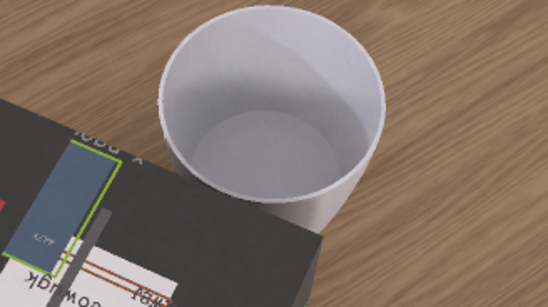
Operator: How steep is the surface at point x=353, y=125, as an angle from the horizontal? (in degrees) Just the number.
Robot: 82
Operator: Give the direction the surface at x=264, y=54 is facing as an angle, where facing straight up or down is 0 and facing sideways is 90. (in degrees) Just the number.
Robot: 83
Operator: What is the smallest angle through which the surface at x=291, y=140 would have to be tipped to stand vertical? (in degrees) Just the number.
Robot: 90
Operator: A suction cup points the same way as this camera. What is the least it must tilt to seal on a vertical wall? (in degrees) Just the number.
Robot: 63
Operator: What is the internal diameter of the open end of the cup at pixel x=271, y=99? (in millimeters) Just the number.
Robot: 86
